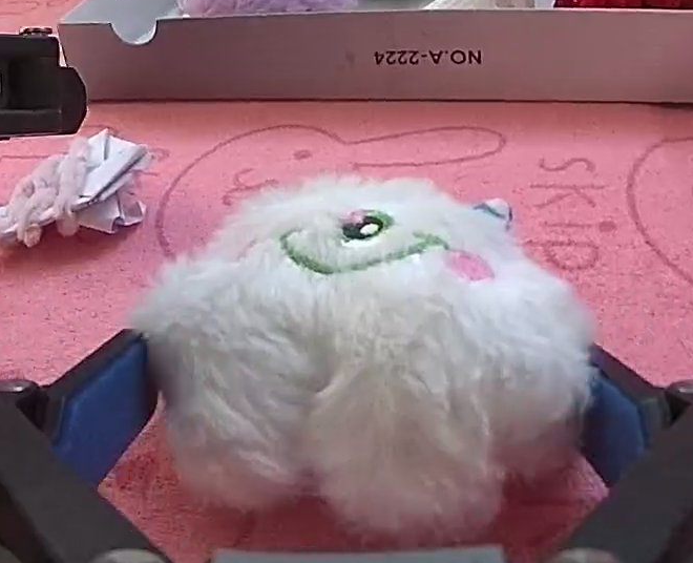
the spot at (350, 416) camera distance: 13 centimeters
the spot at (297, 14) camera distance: 26 centimeters
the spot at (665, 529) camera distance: 7 centimeters
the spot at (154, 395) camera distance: 14 centimeters
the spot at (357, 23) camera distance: 25 centimeters
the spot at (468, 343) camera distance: 13 centimeters
